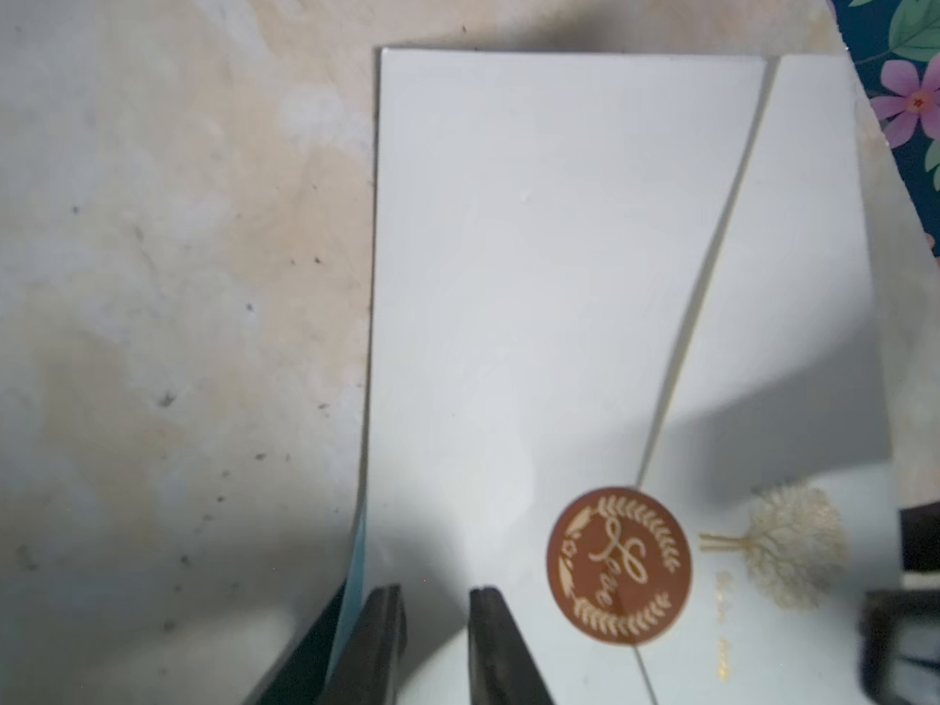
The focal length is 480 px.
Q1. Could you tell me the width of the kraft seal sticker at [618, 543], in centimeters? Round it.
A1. 4

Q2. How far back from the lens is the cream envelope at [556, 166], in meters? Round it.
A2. 0.12

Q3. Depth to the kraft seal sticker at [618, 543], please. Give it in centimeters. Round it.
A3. 11

